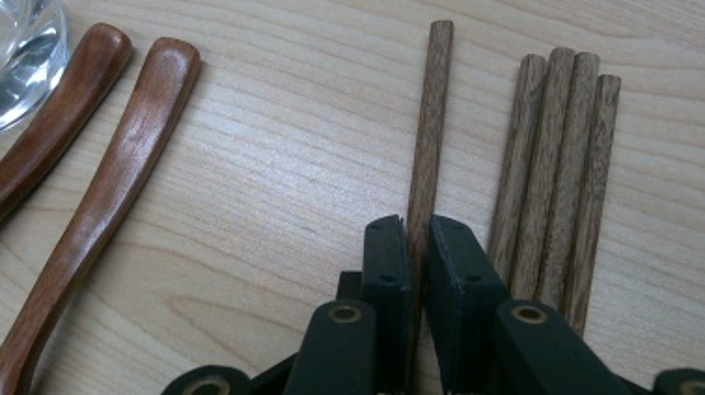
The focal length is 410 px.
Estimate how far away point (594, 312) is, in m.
0.109
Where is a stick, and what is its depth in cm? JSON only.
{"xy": [439, 47], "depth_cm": 12.6}
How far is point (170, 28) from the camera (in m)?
0.137
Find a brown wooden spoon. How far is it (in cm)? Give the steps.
Pixel: (99, 60)
Edges: (34, 119), (69, 143)
Apparent size = sqrt((69 - 34)^2 + (143 - 119)^2) = 42 px
True size: about 1.3 cm
Distance = focal length * true size / apparent size = 410 * 1.3 / 42 = 12.7 cm
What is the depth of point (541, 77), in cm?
12.0
